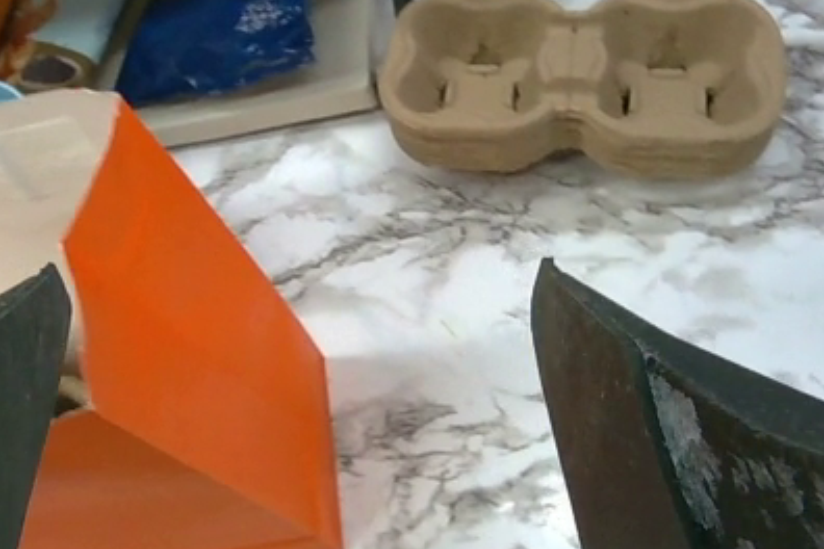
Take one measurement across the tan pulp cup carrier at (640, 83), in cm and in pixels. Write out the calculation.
Real size ≈ 21.5 cm
Endpoints: (379, 83), (785, 83)
Size in the image = 785 - 379 = 406 px
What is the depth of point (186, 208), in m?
0.309
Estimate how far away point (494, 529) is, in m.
0.423
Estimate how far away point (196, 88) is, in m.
0.552
